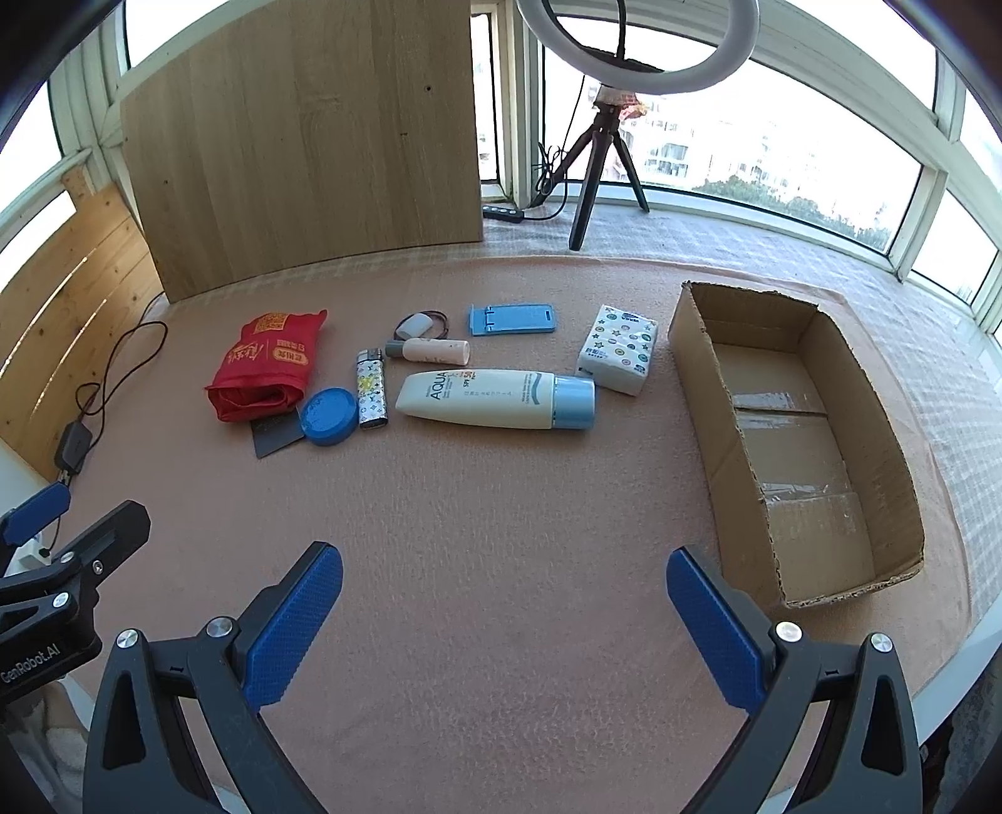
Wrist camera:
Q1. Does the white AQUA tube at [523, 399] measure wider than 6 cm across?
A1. No.

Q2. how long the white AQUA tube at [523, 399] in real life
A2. 14.0 cm.

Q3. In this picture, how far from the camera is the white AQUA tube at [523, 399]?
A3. 26.0 cm.

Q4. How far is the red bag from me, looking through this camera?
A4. 27.8 cm.

